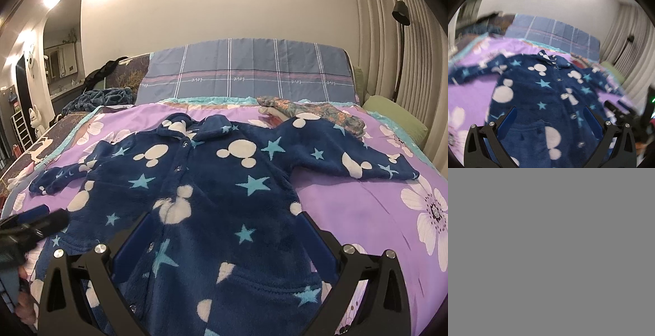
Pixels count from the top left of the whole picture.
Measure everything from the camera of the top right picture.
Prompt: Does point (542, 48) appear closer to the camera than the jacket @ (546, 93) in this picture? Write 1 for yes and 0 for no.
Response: 0

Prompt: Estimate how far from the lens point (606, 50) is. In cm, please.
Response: 126.4 centimeters

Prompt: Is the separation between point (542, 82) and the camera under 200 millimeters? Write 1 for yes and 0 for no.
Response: 0

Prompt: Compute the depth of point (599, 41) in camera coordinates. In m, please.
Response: 1.123 meters

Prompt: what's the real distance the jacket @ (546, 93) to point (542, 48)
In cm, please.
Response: 68.5 centimeters

